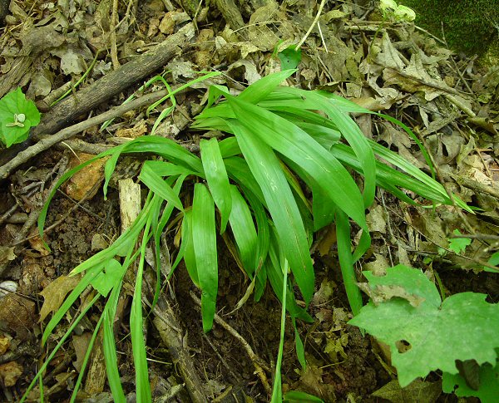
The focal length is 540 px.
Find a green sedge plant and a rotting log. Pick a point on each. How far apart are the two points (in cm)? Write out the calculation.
Green sedge plant: pixel (246, 209), depth: about 64.9 cm
Rotting log: pixel (114, 82), depth: about 77.6 cm
Gap across the image: about 26.5 cm
Depth gap = 77.6 - 64.9 = 12.7 cm
Straight-line distance = sqrt(gap across the image^2 + depth gap^2) = sqrt(26.5^2 + 12.7^2) = 29.4 cm
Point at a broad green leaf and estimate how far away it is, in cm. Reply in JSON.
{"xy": [279, 206], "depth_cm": 60.1}
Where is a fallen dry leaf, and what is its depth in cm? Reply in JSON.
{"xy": [56, 294], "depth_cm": 64.6}
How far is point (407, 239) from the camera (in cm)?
72.6
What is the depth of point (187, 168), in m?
0.690
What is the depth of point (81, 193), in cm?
70.8
